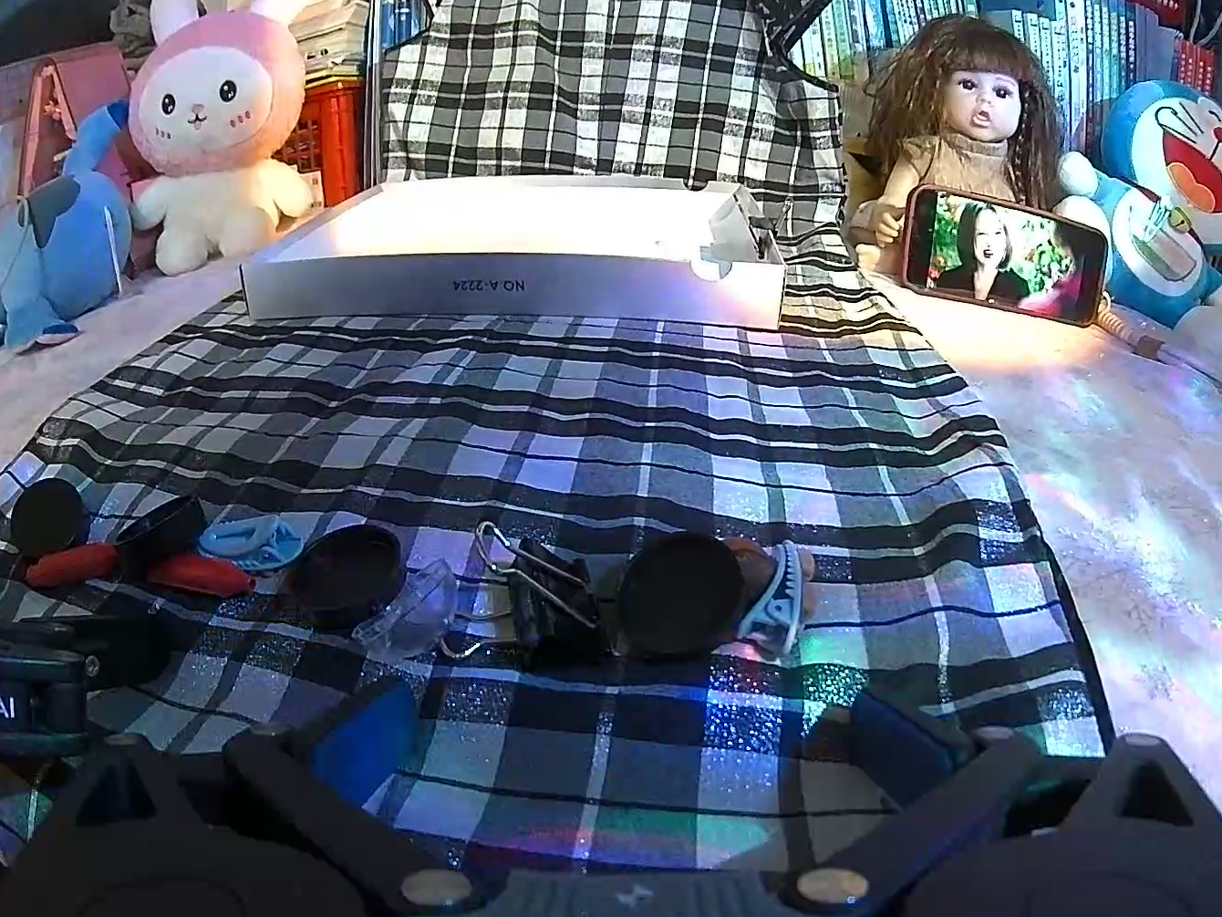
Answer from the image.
From the camera's spot, on which side of the black disc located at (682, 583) should I tell someone to look for the phone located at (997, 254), left or right?
right

Does the black disc fall short of being as close to the camera as the phone?
no

If the doll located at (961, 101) were shoved straight toward the black disc, which way would it slide in the camera's view, left or right?
left

Would the centre of the photo get closer to the phone if the phone were nudged slightly rightward?
no

With pixel rows counted downward from the top edge, which has the larger row number, the doll or the black disc?
the black disc

Does the right side of the frame lie nearer to the shallow white box located at (343, 274) than the left side does?
no

